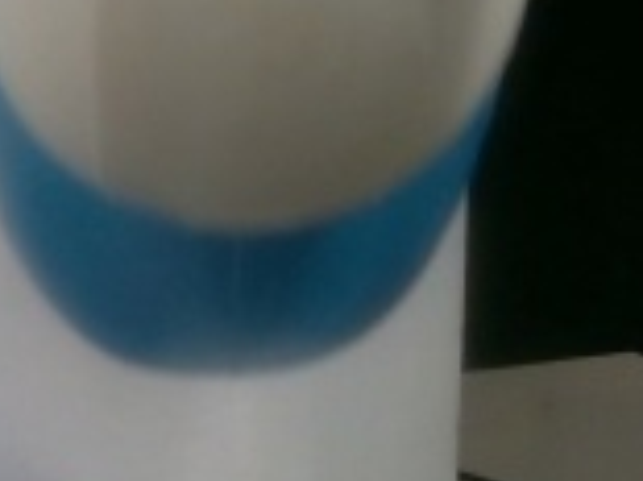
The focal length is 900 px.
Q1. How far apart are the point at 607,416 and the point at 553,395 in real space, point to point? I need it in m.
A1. About 0.07 m

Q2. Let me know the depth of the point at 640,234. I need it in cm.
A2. About 45 cm

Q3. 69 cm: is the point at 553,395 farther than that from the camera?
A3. Yes

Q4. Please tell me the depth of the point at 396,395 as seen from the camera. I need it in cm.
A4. About 34 cm

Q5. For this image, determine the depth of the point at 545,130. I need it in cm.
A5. About 45 cm

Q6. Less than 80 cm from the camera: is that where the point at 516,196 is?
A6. Yes

